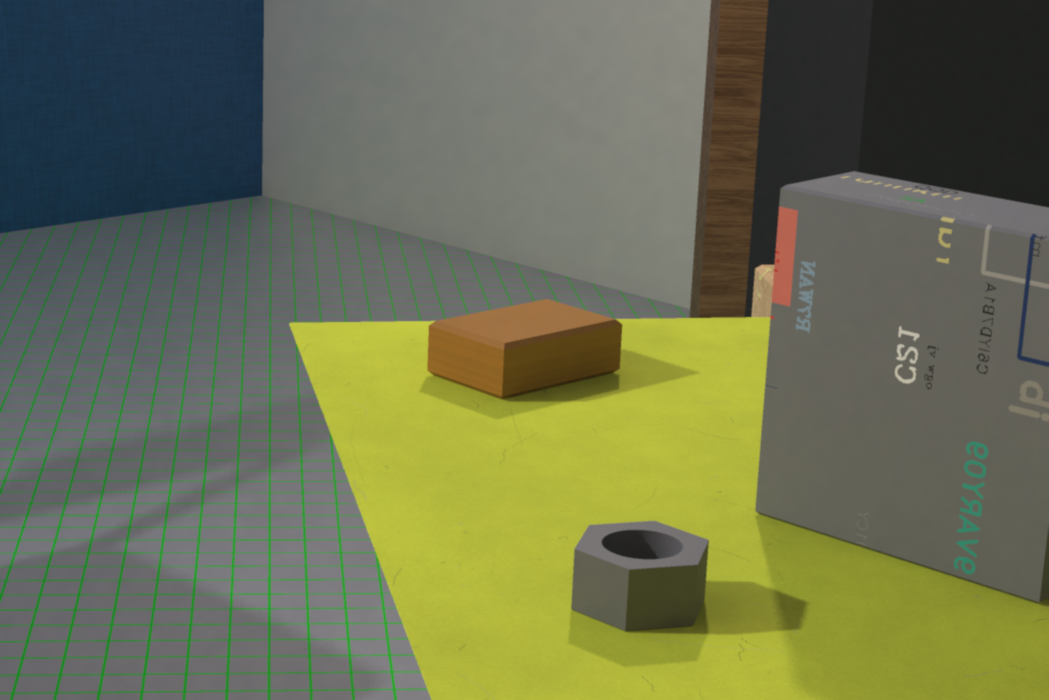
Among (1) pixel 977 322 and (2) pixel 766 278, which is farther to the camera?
(2) pixel 766 278

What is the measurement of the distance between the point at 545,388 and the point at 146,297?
3.27m

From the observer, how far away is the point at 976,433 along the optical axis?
17.51 inches

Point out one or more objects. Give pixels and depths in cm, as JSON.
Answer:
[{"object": "nut", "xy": [639, 575], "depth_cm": 41.6}]

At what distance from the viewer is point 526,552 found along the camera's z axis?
45.9cm

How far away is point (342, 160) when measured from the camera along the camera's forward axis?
4490 mm

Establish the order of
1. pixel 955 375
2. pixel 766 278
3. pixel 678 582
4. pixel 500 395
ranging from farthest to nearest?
pixel 766 278
pixel 500 395
pixel 955 375
pixel 678 582

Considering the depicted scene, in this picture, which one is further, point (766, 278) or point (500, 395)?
point (766, 278)

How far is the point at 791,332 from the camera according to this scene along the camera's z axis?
18.62 inches

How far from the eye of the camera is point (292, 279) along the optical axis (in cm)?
395.4

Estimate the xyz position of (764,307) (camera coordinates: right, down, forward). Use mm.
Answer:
(85, -15, 731)

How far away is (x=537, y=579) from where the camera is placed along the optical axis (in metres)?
0.44

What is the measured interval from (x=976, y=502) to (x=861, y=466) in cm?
2.9

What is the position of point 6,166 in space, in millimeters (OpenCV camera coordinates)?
(-1051, -372, 4200)

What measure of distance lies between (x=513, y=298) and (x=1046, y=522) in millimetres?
3457

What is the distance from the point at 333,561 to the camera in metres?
2.58

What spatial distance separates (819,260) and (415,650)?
0.432 feet

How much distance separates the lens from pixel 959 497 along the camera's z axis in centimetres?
45.0
